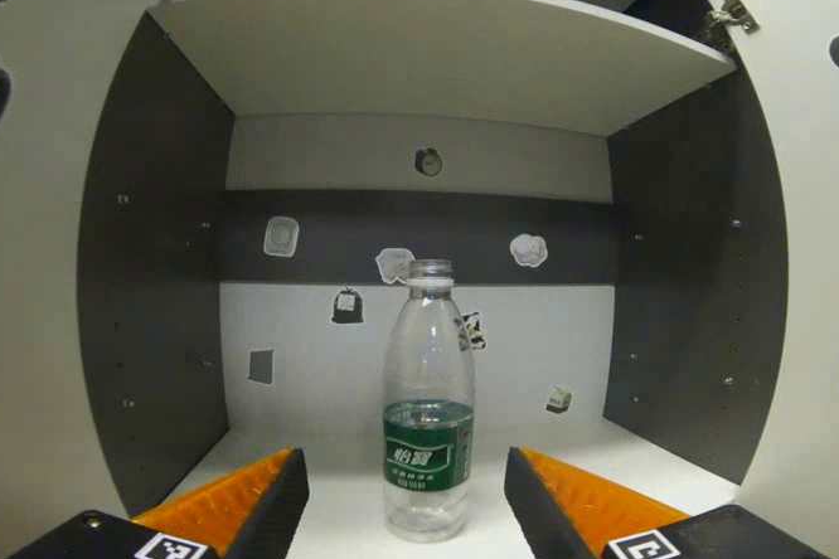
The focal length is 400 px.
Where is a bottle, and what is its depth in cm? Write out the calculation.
Position in the image: (426, 355)
Edge pixels: (383, 400), (474, 400)
Apparent size = 474 - 383 = 91 px
True size ≈ 5.8 cm
Distance from the camera = focal length * true size / apparent size = 400 * 5.8 / 91 = 25.5 cm
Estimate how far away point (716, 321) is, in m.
0.29
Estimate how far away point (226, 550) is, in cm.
7.3
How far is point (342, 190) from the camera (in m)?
0.44
